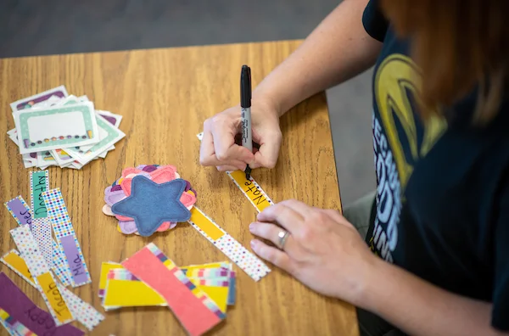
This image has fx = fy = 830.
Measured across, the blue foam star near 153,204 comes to 8.0 cm.
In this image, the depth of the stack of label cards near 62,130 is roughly 103.3 cm.
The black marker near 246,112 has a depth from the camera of 95.2 cm.
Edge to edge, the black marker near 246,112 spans 1.2 cm.
